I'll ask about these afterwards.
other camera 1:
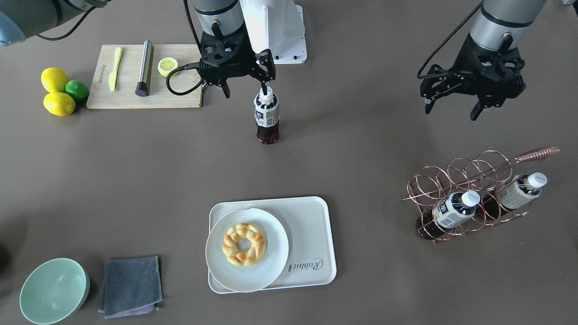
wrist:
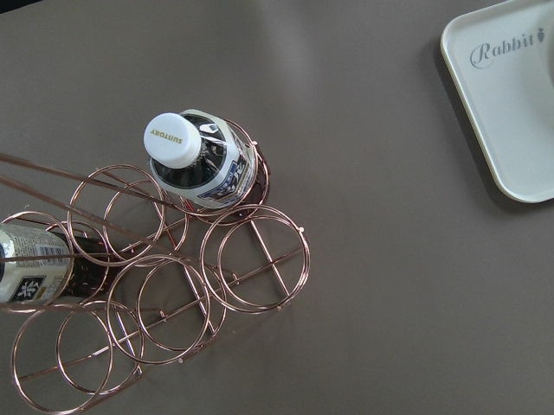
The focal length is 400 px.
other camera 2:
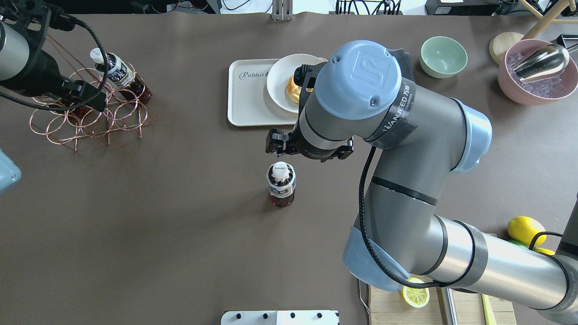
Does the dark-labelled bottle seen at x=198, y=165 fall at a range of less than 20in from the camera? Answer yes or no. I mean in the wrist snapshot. yes
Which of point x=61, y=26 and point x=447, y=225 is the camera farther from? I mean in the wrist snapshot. point x=61, y=26
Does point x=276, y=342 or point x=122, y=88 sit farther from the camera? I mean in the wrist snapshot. point x=122, y=88
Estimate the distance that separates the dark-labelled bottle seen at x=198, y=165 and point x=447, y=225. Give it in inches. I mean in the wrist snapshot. roughly 11.1in
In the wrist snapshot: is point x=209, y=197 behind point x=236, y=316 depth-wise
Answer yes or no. no
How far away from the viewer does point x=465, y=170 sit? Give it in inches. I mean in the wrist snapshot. roughly 16.8in
